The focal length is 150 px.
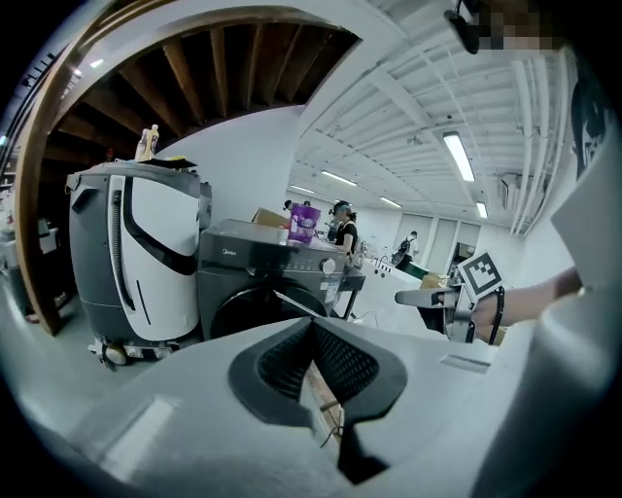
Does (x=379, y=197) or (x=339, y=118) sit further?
(x=379, y=197)

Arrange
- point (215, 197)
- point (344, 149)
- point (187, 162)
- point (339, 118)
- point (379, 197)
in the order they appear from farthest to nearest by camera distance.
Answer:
point (379, 197) > point (344, 149) > point (339, 118) > point (215, 197) > point (187, 162)

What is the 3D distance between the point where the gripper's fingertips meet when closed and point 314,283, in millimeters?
509

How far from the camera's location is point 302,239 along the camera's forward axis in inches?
30.04

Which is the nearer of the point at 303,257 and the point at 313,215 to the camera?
the point at 303,257

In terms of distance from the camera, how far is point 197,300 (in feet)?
2.25

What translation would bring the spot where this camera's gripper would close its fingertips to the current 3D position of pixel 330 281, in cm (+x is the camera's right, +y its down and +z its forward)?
(8.0, 9.9, 54.0)

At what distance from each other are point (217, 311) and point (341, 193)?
6.02 meters

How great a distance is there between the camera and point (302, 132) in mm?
2148

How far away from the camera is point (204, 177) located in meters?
1.36

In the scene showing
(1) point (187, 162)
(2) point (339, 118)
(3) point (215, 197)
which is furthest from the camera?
(2) point (339, 118)

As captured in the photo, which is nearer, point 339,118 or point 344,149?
point 339,118

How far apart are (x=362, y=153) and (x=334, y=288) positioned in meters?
3.19

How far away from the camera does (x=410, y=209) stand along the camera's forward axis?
5.28 meters

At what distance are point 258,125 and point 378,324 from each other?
3368 millimetres

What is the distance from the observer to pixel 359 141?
2366 millimetres

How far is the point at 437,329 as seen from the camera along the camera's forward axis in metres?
0.20

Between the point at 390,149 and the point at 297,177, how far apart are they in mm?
3574

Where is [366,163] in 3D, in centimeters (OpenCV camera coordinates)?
(133.4, -202.8, 312.6)

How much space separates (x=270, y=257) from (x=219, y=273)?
192 mm

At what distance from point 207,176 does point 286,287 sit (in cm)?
169.6

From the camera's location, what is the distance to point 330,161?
354.3 centimetres

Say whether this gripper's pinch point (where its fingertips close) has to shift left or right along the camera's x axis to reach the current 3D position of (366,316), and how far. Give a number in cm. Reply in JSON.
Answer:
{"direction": "right", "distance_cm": 95.5}

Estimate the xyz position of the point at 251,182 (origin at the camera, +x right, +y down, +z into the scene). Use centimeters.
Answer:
(-76.3, -83.4, 169.3)

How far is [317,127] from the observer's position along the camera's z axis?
2.26 m

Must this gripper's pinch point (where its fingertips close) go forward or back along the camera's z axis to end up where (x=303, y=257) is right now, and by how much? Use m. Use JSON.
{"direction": "forward", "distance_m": 0.451}

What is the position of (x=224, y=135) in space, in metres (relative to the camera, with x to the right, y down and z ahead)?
(-1.024, -1.319, 1.319)
